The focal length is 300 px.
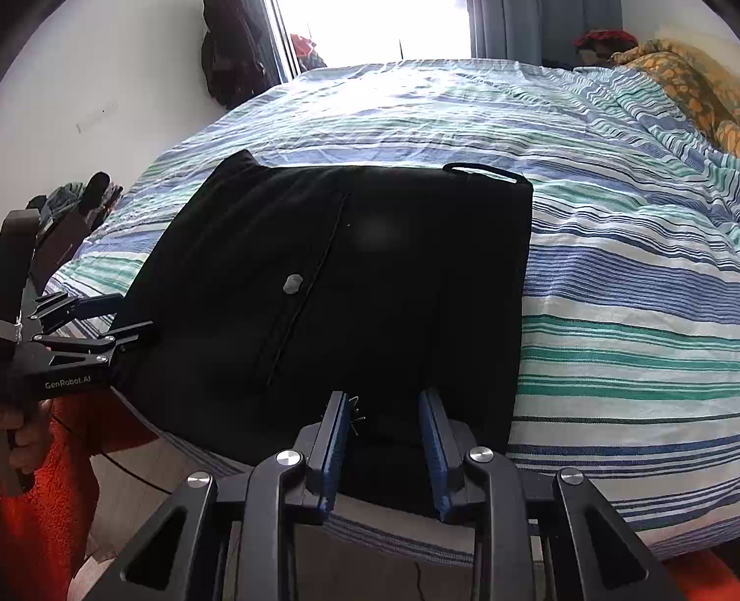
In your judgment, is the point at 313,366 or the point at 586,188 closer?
the point at 313,366

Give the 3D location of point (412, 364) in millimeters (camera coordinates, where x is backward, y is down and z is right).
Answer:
(-126, 27, 18)

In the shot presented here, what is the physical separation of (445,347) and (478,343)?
15 mm

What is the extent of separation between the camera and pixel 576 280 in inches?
6.43

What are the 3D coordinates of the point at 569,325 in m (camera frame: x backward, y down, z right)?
(-0.145, 0.012, 0.112)

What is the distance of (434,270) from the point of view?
14.2cm

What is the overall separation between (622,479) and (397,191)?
0.641 feet

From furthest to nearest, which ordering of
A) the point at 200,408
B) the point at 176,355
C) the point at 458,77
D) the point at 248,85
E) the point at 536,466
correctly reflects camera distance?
the point at 248,85
the point at 458,77
the point at 176,355
the point at 200,408
the point at 536,466

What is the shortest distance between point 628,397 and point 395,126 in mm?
473

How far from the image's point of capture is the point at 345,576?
15.71 inches

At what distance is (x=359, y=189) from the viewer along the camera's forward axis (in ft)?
0.582

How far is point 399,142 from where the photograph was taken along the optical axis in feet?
1.259

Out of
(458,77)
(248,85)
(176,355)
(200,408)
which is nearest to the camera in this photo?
(200,408)

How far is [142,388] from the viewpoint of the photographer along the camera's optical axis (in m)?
0.155

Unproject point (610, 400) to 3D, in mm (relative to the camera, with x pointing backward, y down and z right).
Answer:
(-111, 48, 120)

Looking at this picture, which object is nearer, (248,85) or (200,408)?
(200,408)

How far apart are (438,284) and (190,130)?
2780 millimetres

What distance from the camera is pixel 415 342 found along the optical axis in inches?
5.13

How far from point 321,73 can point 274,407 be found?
5.693ft

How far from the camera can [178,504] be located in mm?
51

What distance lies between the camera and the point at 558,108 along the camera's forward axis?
50.6 centimetres

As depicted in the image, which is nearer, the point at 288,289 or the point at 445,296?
the point at 445,296

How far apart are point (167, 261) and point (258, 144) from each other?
1.306ft
